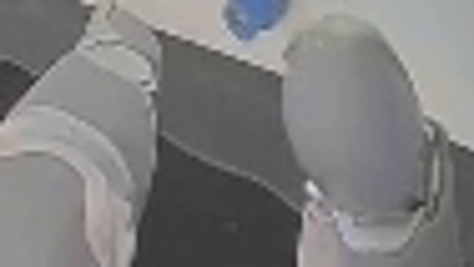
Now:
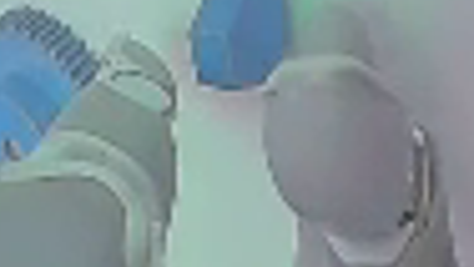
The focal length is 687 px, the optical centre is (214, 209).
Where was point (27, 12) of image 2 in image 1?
out of view
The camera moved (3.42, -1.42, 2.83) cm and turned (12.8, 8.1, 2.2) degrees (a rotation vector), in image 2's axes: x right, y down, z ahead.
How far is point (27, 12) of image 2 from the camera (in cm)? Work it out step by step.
Same point in image 1: out of view, so can't triangulate
Depth by eye ≈ 19.3 cm
